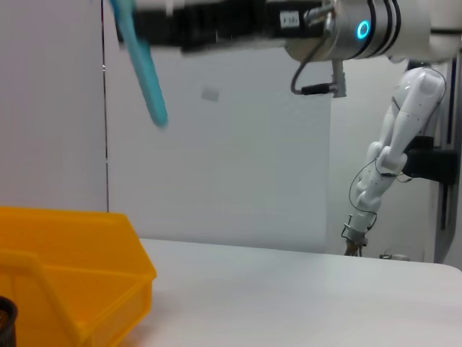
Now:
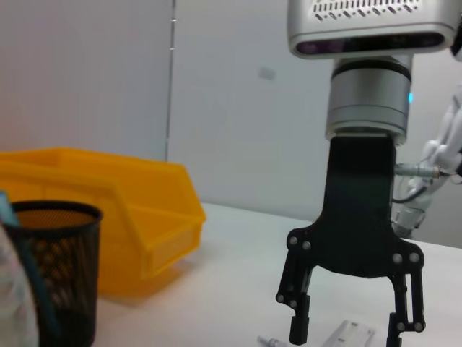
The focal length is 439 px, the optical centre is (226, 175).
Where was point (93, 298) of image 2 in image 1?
out of view
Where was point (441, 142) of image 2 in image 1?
[384, 143]
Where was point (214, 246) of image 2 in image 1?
[171, 299]
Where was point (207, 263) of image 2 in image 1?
[164, 324]
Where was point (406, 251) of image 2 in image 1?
moved
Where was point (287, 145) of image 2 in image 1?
[239, 170]
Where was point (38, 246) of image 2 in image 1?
out of view
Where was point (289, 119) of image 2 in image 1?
[238, 142]
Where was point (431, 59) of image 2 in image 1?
[366, 63]
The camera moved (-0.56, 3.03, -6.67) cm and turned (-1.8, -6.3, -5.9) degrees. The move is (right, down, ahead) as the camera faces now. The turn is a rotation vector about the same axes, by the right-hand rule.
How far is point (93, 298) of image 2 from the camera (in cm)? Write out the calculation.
Same point in image 1: out of view, so can't triangulate
Depth ≈ 34.6 cm
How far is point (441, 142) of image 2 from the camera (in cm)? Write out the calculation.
Same point in image 1: (384, 143)
Lens distortion: small
With the camera's turn undone = (384, 143) rotated by (1.8, 6.3, 5.9) degrees = (445, 147)
Parallax in y = 147 - 142 = 5 px, too small to triangulate
Depth ≈ 198.2 cm
